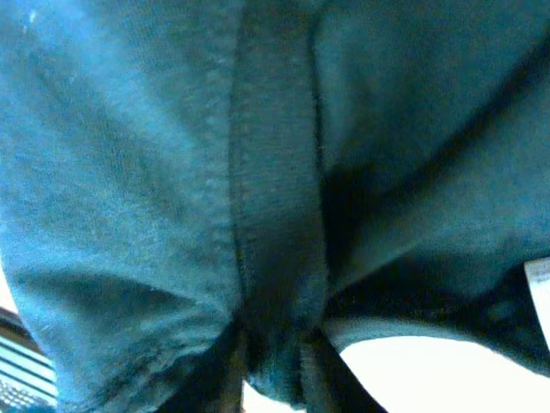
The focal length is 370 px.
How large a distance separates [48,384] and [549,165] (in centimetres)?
33.0

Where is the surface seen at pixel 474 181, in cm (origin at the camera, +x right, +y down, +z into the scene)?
(6.4, -0.8, 12.0)

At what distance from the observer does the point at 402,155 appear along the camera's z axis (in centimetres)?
12.6

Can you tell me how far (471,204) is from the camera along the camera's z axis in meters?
0.12

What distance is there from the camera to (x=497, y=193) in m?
0.12

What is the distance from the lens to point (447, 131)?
0.12 meters

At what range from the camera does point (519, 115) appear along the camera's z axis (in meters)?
0.11

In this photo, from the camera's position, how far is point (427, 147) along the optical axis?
0.405ft

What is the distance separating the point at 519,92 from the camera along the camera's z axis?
113mm

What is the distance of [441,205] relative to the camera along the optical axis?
0.402 feet

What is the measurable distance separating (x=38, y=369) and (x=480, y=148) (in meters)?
0.31

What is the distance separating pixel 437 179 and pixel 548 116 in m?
0.04

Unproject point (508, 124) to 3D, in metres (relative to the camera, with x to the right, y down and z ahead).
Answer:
(0.072, -0.025, 0.115)

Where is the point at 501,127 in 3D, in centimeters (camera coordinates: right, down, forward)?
(7.0, -2.4, 11.5)

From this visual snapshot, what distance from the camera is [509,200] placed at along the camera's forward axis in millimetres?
121

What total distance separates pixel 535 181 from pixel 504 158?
0.53 inches
